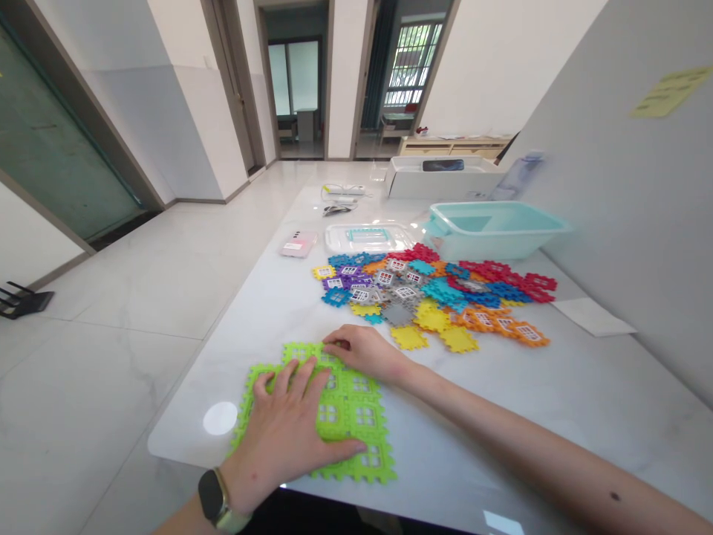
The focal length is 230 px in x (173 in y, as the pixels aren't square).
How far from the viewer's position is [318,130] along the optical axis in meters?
5.270

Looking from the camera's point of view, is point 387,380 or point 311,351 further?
point 311,351

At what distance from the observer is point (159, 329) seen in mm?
1068

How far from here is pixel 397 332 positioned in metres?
0.435

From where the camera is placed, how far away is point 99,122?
4.382 feet

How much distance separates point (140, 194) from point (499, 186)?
9.753 feet

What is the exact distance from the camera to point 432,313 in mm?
462

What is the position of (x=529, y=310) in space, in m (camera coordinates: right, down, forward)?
(0.309, 0.106, 0.519)

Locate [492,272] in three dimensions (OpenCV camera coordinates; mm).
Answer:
(286, 15, 594)

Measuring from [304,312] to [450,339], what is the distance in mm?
254

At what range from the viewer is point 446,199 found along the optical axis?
0.930 metres

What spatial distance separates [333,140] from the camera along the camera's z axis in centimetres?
345.2

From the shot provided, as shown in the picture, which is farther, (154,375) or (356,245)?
(154,375)

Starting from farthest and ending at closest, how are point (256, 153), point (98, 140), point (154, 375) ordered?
point (256, 153) → point (98, 140) → point (154, 375)

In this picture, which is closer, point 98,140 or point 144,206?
point 98,140

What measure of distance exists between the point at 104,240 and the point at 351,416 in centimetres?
304.6

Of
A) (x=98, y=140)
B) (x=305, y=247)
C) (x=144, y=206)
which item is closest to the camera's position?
(x=305, y=247)

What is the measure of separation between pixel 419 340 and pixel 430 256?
284 mm

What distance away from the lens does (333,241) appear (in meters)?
0.645

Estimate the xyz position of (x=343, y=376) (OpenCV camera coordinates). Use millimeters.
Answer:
(-23, 217, 353)

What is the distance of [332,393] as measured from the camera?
0.329 meters

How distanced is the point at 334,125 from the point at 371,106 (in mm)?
2774

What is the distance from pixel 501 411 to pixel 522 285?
377mm
